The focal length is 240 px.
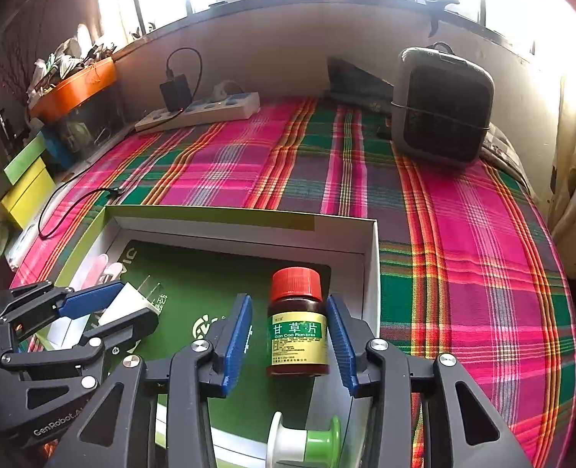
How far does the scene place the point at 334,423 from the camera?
0.077 m

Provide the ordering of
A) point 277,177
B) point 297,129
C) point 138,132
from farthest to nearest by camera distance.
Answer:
point 138,132 → point 297,129 → point 277,177

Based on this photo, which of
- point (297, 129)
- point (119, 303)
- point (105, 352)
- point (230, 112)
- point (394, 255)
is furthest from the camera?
point (230, 112)

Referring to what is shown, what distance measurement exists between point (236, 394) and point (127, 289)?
101mm

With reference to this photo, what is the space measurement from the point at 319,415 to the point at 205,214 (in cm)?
14.7

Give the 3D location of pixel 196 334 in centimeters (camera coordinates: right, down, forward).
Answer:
(-5.8, 6.3, 13.2)

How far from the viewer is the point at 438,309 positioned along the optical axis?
0.128m

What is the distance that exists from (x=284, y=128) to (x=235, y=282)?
0.763 feet

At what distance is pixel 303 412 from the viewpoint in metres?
0.099

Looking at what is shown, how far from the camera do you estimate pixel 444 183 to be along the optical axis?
209 mm

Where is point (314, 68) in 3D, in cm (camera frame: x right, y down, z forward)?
(4.8, -29.4, 34.2)

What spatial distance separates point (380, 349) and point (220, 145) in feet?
0.951

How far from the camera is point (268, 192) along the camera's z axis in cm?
21.4

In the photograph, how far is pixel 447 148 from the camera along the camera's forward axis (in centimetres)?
20.5

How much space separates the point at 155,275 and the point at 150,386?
0.121 m

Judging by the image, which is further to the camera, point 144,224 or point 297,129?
point 297,129

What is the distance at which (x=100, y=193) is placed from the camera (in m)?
0.262

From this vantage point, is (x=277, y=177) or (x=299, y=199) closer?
(x=299, y=199)

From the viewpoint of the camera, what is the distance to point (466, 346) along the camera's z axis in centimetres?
10.8

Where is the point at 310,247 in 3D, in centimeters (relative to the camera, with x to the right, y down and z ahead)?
(1.5, 0.9, 15.8)

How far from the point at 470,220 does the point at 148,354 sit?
287 millimetres

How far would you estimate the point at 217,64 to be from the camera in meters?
0.363

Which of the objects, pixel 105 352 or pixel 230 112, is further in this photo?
pixel 230 112
